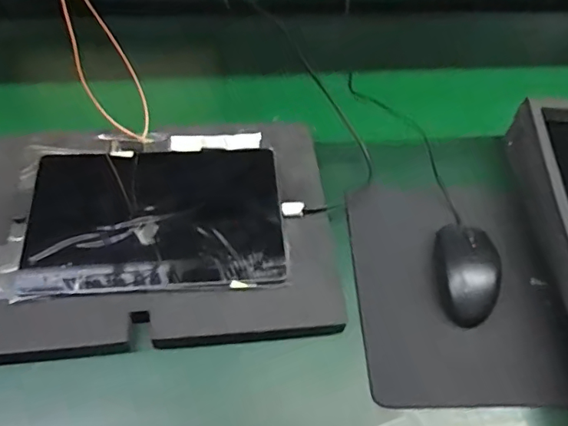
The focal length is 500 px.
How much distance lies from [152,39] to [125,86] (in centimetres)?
19.7

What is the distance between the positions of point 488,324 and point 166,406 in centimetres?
32.8

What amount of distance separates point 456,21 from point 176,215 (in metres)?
0.666

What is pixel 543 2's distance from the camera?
0.891 metres

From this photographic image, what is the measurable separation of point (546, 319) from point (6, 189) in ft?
1.858

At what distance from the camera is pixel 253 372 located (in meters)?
0.460

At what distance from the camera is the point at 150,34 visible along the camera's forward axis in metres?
0.808

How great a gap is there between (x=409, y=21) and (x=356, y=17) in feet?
0.325

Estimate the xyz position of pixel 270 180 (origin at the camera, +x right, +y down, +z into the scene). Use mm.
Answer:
(-15, -35, 541)

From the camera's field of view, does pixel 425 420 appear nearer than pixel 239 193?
Yes

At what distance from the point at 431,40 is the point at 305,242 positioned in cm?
61.8

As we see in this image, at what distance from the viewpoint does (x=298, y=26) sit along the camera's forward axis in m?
0.855

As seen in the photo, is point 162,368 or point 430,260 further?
point 430,260

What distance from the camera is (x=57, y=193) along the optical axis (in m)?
0.503

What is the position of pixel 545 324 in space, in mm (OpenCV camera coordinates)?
(267, 114, 511)

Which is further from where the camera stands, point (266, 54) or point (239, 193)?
point (266, 54)

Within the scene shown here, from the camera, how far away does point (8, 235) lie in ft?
1.566

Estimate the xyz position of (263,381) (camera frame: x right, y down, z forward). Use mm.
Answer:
(-19, 156, 456)

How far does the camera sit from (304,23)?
855 millimetres

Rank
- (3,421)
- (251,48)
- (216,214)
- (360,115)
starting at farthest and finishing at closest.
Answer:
(251,48)
(360,115)
(216,214)
(3,421)

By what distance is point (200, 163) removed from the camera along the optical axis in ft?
1.810

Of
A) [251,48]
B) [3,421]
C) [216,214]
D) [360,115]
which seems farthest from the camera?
[251,48]

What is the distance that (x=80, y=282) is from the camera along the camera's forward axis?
1.497ft
